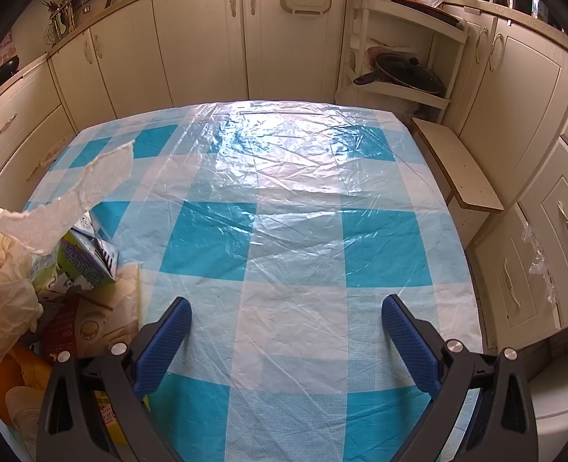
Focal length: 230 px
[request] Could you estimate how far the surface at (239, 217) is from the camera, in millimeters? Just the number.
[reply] 147
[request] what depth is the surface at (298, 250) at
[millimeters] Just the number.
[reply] 133
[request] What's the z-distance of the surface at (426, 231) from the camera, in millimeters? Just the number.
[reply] 138
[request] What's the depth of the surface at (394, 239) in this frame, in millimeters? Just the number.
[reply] 135
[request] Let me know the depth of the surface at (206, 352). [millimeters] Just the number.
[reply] 99
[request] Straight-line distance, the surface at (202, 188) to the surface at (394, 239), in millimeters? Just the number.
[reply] 139
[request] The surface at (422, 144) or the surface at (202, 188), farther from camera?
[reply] surface at (422, 144)
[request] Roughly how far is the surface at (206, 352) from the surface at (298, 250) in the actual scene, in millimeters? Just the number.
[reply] 76
